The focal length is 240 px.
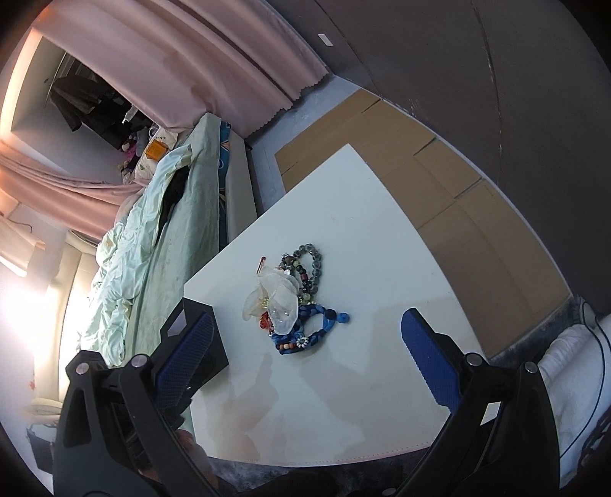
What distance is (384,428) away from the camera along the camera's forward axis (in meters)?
0.154

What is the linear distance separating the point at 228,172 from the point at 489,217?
1.085 metres

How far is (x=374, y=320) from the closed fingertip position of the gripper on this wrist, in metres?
0.106

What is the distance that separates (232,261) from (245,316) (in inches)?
4.49

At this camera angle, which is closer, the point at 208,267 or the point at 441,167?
the point at 208,267

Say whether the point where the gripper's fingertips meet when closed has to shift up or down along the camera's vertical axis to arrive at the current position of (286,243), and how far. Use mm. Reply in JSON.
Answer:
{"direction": "up", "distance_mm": 39}

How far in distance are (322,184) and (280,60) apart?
1.439m

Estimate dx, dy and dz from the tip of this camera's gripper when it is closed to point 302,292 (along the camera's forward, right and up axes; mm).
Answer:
(131, -5, -17)

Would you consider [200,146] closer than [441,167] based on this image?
No

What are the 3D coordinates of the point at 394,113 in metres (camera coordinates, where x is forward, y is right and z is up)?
(0.908, 0.410, 0.607)

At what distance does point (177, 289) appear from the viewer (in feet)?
1.665

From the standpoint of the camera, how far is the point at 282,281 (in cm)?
27.1

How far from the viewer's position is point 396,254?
0.218 meters

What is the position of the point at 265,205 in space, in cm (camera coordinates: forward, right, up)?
(122.1, -21.2, 21.2)

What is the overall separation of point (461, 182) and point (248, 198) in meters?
0.899

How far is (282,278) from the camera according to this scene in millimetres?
272

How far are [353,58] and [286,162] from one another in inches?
27.40

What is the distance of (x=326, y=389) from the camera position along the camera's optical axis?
8.08 inches

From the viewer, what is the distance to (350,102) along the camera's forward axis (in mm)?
1149

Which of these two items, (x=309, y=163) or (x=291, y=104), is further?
(x=291, y=104)

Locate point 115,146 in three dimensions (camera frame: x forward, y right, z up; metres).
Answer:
(1.600, -1.902, 0.982)

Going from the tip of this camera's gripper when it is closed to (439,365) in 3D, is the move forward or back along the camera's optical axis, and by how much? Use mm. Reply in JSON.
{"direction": "back", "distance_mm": 61}

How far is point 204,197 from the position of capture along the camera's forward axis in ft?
2.529

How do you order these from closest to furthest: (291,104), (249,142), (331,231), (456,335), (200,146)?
(456,335) < (331,231) < (200,146) < (291,104) < (249,142)

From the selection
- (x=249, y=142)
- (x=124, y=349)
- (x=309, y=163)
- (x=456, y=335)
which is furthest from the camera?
(x=249, y=142)

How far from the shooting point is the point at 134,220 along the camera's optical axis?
44.03 inches

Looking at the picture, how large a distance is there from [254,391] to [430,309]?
0.766ft
